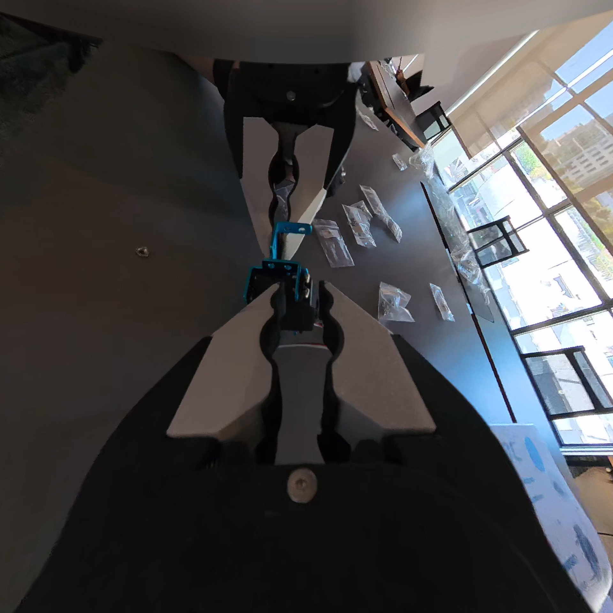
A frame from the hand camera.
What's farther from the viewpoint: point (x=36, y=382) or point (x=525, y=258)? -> The more distant is point (x=525, y=258).
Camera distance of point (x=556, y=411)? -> About 176.1 cm.
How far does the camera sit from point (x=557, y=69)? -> Approximately 316.1 cm.
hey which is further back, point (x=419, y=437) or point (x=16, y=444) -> Point (x=16, y=444) is more distant.
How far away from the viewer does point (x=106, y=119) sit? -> 18.6 cm from the camera.
